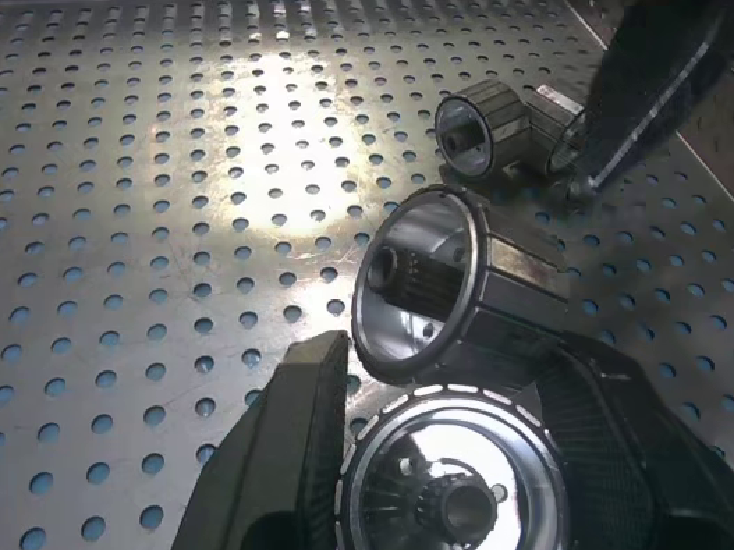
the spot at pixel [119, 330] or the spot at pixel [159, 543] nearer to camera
the spot at pixel [159, 543]
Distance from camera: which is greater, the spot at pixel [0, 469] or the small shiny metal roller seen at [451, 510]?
the spot at pixel [0, 469]
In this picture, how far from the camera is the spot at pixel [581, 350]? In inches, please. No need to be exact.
4 inches
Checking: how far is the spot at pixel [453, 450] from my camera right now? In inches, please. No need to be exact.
3 inches
